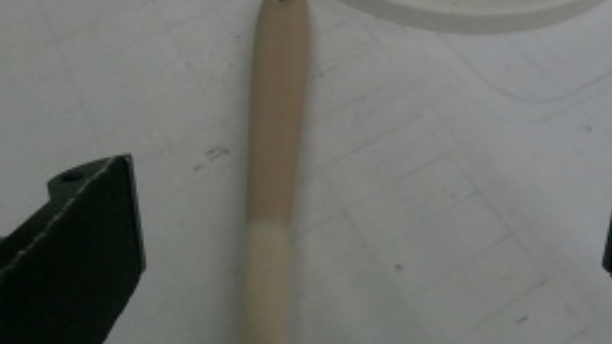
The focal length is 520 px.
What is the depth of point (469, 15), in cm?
22.1
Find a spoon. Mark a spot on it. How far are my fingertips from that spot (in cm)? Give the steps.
Where the fingertips would meet: at (358, 184), depth ≈ 11.2 cm
Spoon: at (271, 216), depth ≈ 18.3 cm
Forward = object depth - fingertip depth = 18.3 - 11.2 = 7.1 cm
Right of the fingertips ≈ -2.5 cm
Down from the fingertips ≈ 1.5 cm
Distance = √(forward² + right² + down²) = √(7.1² + (-2.5)² + 1.5²) = 7.7 cm
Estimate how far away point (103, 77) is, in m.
0.223
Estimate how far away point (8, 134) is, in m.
0.211
